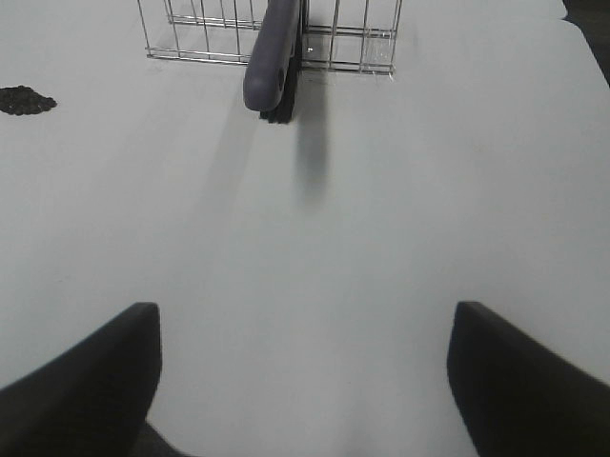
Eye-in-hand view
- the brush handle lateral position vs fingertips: Left 0.6 inches
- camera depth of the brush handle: 14.5 inches
